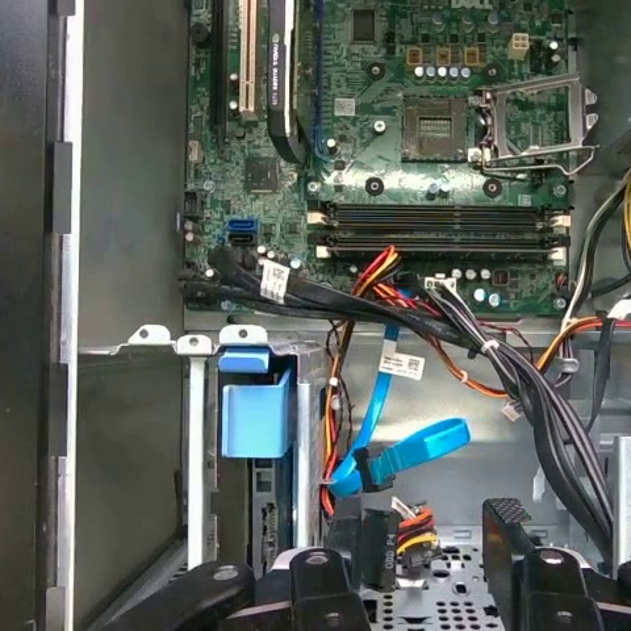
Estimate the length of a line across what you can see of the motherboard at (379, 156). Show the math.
True span ≈ 23.8 cm
Edges: (186, 154), (569, 158)
Apparent span = √((569 - 186)² + (158 - 154)²) = 383 px
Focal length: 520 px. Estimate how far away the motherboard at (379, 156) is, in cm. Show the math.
Depth = focal length · true span / apparent span = 520 · 23.8 / 383 = 32.3 cm
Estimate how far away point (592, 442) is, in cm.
24.3
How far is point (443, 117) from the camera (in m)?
0.330
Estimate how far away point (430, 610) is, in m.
0.258
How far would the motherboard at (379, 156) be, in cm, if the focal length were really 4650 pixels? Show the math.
Depth = focal length · true span / apparent span = 4650 · 23.8 / 383 = 289.0 cm
